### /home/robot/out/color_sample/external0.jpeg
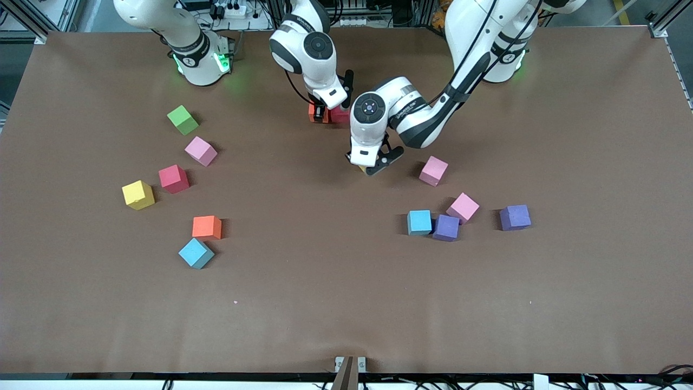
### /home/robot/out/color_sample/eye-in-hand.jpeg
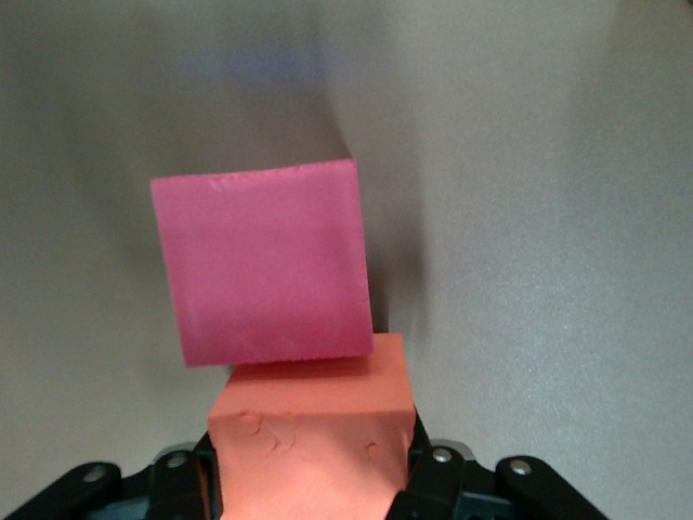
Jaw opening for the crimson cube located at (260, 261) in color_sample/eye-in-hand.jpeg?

5.9 centimetres

